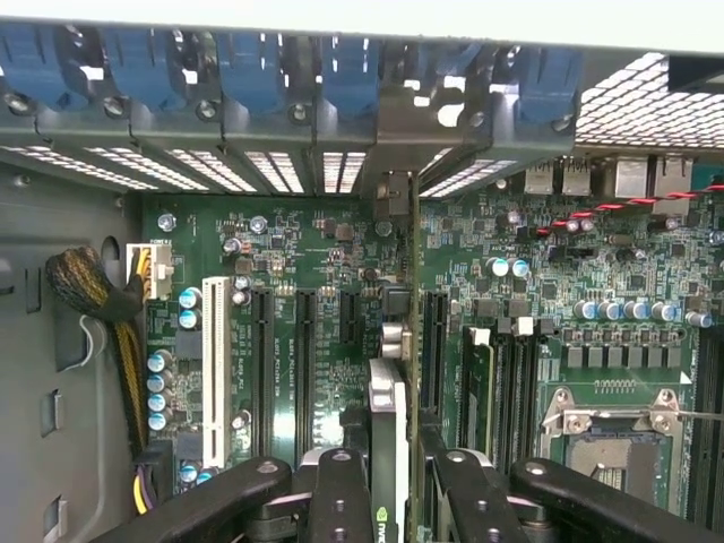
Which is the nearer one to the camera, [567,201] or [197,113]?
[197,113]

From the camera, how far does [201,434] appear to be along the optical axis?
210 millimetres

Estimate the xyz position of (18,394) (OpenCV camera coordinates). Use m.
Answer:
(-0.106, 0.036, 0.136)

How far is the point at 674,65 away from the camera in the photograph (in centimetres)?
8.8

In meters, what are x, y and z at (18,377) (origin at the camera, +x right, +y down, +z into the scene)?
(-0.106, 0.031, 0.136)

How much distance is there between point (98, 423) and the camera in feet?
0.600

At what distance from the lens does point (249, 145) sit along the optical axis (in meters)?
0.109

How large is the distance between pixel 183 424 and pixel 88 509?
49 mm

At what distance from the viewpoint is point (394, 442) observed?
0.412 feet

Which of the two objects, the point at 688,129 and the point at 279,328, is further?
the point at 279,328

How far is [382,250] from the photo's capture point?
0.707 ft

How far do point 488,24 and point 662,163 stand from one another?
0.566ft

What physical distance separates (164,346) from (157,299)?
23 mm

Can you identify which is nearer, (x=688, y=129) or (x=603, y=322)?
(x=688, y=129)

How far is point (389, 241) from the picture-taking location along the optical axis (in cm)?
21.6

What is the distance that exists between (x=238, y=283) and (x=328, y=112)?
0.118m

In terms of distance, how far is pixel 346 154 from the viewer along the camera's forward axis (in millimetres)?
118
